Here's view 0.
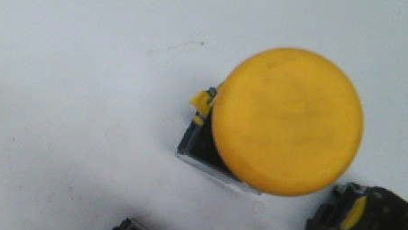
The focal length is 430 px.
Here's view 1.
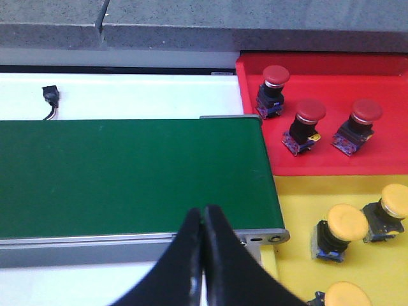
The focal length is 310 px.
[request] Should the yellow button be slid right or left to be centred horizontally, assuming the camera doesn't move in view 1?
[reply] left
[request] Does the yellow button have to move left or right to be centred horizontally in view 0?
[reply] left
